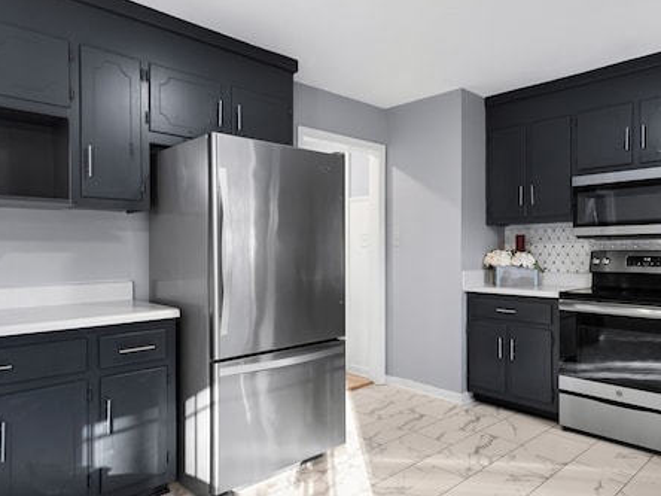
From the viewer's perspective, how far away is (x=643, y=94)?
3.12 meters

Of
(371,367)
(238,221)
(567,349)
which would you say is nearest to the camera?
(238,221)

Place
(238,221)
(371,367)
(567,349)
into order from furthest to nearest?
(371,367) → (567,349) → (238,221)

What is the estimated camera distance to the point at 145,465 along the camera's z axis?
2422mm

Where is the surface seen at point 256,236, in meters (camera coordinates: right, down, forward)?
(-0.37, -0.06, 2.55)

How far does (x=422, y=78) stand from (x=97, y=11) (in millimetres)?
2085

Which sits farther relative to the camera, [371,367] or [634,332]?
[371,367]

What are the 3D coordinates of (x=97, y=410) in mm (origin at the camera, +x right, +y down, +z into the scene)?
(-1028, 724, 2294)

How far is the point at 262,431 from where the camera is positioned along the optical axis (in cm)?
257

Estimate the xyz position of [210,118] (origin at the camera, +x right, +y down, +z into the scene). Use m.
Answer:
(-0.69, -0.75, 2.96)

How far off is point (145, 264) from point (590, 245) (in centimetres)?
311

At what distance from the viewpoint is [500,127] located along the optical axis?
3911mm

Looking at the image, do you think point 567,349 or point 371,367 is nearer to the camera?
point 567,349

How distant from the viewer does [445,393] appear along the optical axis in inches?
152

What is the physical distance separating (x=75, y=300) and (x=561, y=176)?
3264 mm

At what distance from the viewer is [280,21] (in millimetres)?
2789

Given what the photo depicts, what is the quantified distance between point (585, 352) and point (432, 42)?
221 centimetres

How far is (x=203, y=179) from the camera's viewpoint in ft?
8.09

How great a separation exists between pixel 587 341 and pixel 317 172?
206 cm

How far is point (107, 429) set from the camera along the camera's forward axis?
7.60 feet

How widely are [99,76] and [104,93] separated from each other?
8cm

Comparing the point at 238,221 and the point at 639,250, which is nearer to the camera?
the point at 238,221

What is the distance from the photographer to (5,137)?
102 inches
